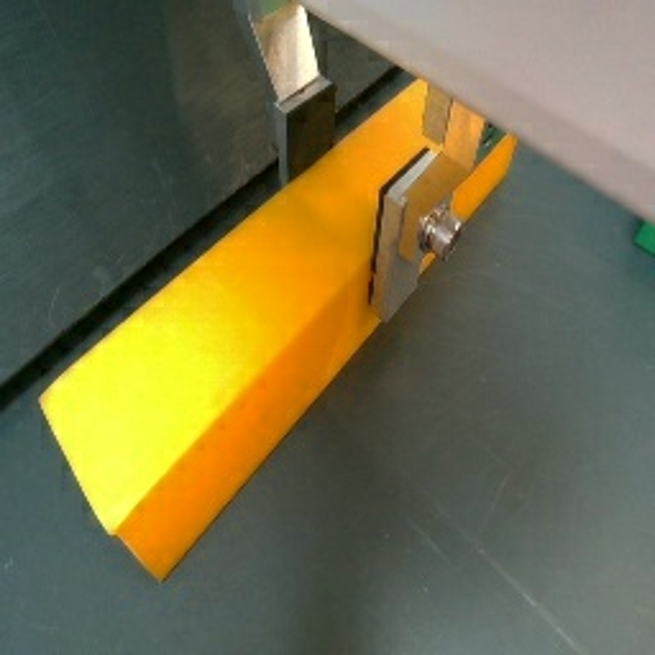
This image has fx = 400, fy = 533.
- What depth would a depth sensor at the camera report for the spot at pixel x=26, y=623, in inches? Number only.
= 4.4
- What depth would a depth sensor at the camera report for the spot at pixel x=651, y=472, in inches? Number only.
= 5.0
- What depth would a depth sensor at the camera report for the spot at pixel x=188, y=208, in inches? Number only.
= 6.8
